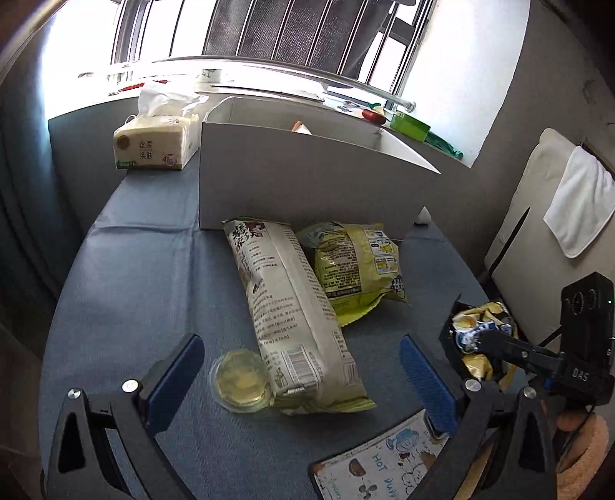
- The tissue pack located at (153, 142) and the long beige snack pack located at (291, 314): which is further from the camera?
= tissue pack
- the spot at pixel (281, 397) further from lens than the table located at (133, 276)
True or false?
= False
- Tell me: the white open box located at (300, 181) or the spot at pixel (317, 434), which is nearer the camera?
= spot at pixel (317, 434)
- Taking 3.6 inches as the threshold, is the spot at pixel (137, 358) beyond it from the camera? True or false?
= True
